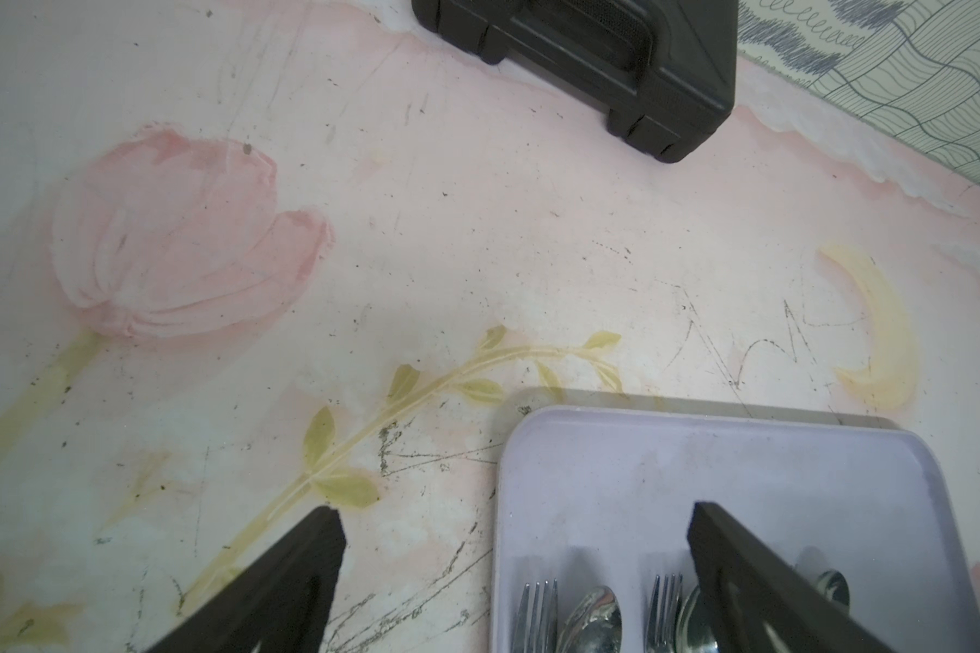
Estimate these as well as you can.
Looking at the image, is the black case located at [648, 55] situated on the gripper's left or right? Right
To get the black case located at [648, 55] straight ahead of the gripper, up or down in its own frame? Up
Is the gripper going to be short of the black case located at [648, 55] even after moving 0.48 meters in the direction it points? No
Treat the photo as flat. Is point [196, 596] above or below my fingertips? Below
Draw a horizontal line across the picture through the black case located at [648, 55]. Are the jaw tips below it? Yes
